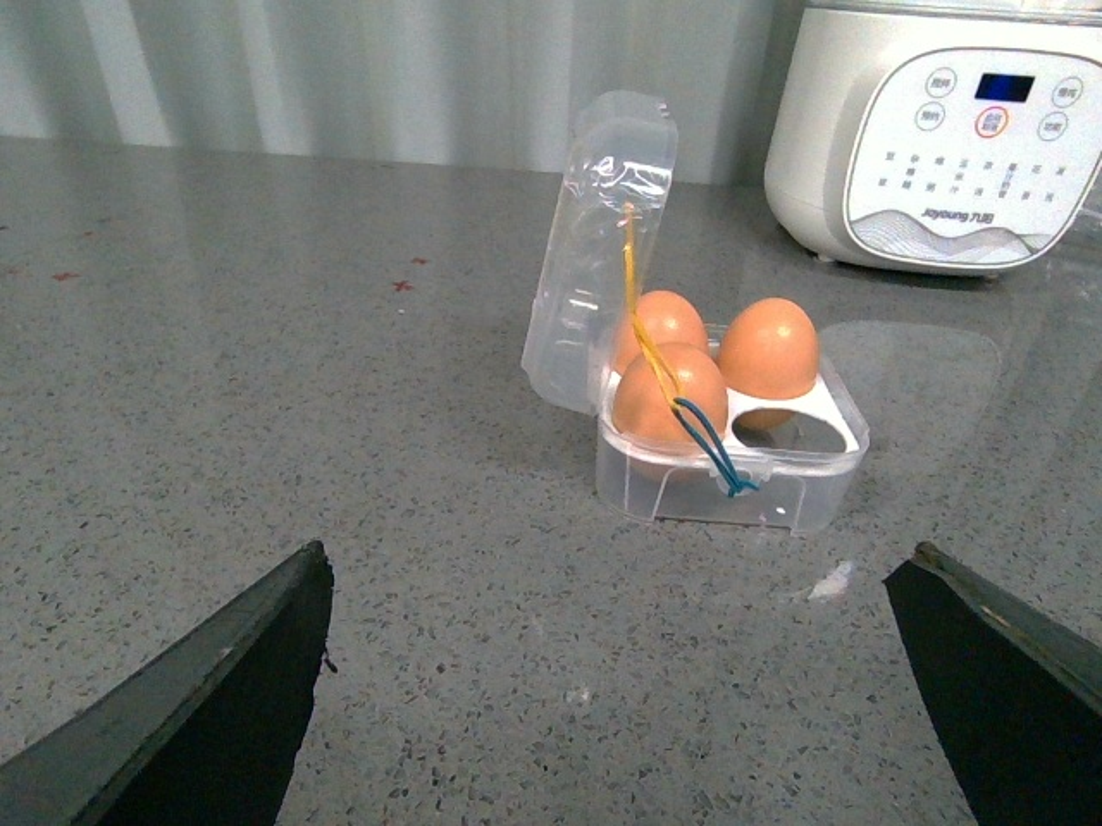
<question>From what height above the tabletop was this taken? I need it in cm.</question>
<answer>16.8 centimeters</answer>
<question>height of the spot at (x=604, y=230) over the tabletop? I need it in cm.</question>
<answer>11.1 centimeters</answer>
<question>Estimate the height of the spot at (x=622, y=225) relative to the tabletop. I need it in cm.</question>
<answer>11.3 centimeters</answer>
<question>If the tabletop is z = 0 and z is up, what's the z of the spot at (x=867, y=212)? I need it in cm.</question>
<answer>5.2 centimeters</answer>
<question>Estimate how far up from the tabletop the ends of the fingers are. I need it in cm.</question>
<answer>9.6 centimeters</answer>
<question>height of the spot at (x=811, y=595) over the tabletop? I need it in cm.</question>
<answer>0.0 centimeters</answer>
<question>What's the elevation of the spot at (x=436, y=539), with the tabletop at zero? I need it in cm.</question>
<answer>0.0 centimeters</answer>
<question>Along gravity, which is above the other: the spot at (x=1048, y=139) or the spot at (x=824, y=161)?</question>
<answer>the spot at (x=1048, y=139)</answer>
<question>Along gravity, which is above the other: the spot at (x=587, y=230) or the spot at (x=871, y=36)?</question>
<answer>the spot at (x=871, y=36)</answer>
